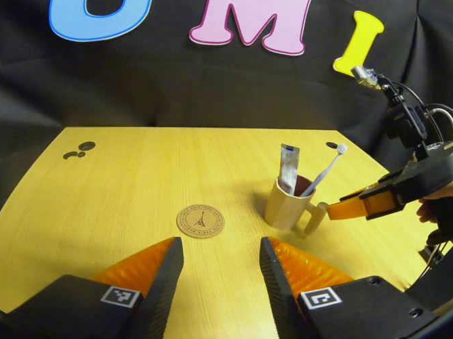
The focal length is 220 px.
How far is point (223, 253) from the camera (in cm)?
32.9
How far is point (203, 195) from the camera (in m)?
0.460
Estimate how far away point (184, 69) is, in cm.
57.4
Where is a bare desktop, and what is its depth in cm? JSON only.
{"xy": [75, 214], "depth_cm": 33.6}
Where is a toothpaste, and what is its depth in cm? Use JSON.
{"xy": [289, 166], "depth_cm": 35.9}
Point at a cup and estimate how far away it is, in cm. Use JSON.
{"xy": [285, 206], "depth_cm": 35.6}
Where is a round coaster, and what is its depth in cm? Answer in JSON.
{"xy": [200, 221], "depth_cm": 38.8}
